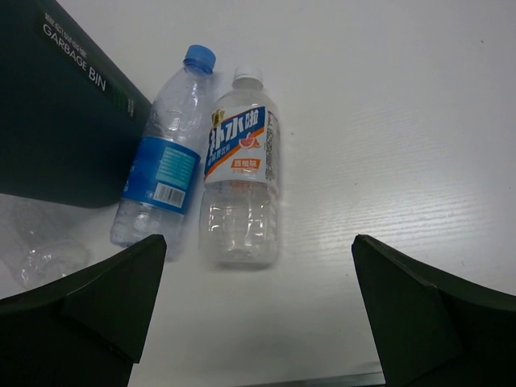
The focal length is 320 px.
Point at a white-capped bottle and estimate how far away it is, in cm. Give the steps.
Position in the image: (239, 207)
Opposite edges: (204, 166), (278, 167)
Size in the image = sqrt((278 - 204)^2 + (167 - 166)^2) = 74 px
True size ≈ 6.7 cm
Distance = focal length * true size / size in the image = 320 * 6.7 / 74 = 29.0 cm
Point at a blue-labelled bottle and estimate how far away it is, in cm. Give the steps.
Position in the image: (158, 189)
Opposite edges: (141, 140), (199, 156)
Size in the image = sqrt((199 - 141)^2 + (156 - 140)^2) = 60 px
True size ≈ 5.6 cm
Distance = focal length * true size / size in the image = 320 * 5.6 / 60 = 29.9 cm
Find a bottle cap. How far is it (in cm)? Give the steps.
Position in the image: (199, 56)
Opposite edges: (186, 52), (215, 63)
Size in the image = sqrt((215 - 186)^2 + (63 - 52)^2) = 31 px
True size ≈ 3.2 cm
Distance = focal length * true size / size in the image = 320 * 3.2 / 31 = 33.0 cm
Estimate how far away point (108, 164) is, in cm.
30.4
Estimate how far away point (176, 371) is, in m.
0.309
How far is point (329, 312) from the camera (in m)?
0.292
